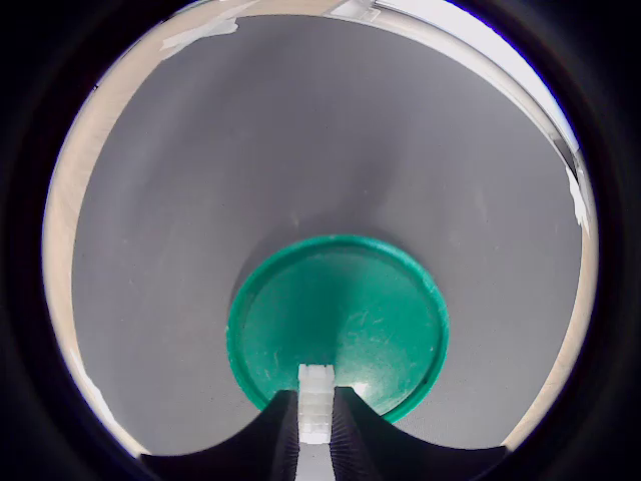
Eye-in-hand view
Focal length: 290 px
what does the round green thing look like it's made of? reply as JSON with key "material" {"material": "plastic"}
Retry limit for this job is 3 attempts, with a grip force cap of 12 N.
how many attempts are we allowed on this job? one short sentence The limit is 3 attempts.
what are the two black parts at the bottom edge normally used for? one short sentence They look like gripper fingers, used for grasping and holding objects.
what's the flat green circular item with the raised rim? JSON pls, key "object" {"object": "round lid or shallow dish"}
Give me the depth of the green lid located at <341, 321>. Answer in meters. It's roughly 0.102 m from the lens.
